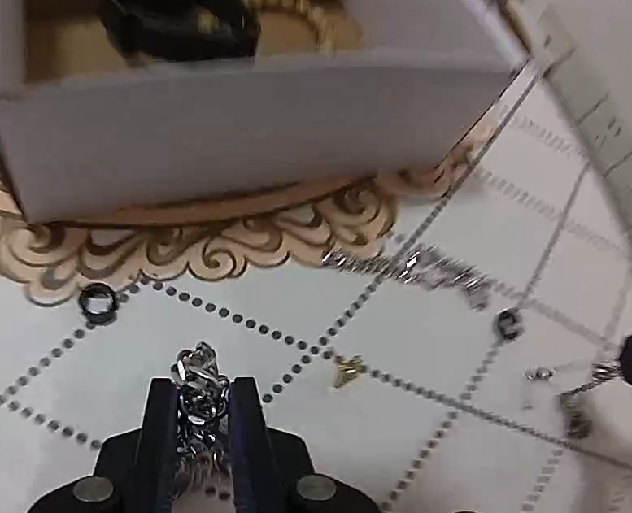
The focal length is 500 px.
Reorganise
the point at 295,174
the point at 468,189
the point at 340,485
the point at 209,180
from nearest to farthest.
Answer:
the point at 340,485 < the point at 209,180 < the point at 295,174 < the point at 468,189

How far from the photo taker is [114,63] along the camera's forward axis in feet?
0.63

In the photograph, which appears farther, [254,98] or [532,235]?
[532,235]

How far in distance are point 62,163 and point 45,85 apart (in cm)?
3.3

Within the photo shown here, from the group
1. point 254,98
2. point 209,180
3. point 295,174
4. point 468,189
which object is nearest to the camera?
point 254,98

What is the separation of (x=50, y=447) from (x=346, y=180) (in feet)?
0.50

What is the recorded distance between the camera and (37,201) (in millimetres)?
141

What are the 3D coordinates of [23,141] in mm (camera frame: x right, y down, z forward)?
(-76, -31, 113)

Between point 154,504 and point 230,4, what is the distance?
19.9 cm

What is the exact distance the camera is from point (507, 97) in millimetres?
278

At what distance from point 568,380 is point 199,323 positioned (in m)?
0.17

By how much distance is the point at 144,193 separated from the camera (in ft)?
0.53

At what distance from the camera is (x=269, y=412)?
0.16 meters

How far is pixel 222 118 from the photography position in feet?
0.45

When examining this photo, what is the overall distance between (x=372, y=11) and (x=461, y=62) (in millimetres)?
101

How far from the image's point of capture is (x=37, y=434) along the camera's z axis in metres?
0.13

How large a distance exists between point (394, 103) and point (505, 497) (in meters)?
0.15

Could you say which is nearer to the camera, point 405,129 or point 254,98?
point 254,98

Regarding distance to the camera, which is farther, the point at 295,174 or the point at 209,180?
the point at 295,174

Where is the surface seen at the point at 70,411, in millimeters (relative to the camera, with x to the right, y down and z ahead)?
(-74, 49, 136)

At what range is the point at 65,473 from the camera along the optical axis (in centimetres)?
12.7

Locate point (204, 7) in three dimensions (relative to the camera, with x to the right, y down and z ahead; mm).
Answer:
(-46, -116, 207)

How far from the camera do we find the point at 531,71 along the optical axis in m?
0.30
